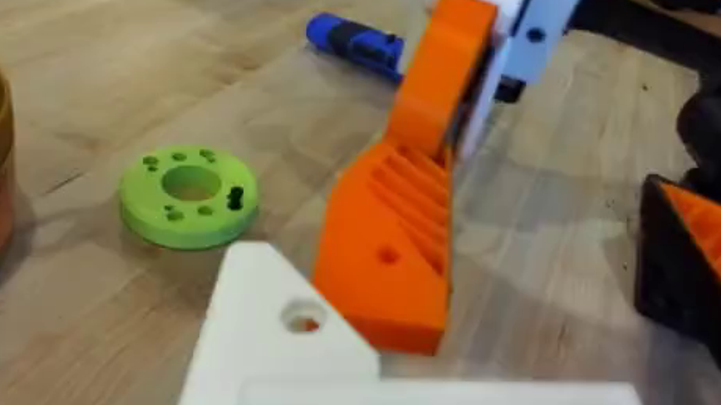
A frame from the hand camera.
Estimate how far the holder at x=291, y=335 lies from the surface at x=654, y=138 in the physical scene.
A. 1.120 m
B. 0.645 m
B
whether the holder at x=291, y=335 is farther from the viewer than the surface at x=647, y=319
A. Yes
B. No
B
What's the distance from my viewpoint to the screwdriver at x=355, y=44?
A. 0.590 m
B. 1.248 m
A
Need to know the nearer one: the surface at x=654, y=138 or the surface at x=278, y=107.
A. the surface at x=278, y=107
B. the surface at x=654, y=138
A
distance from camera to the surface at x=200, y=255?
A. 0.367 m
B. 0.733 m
A
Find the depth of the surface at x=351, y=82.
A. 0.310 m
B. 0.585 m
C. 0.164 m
B
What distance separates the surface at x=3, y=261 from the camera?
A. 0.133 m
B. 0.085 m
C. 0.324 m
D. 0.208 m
C
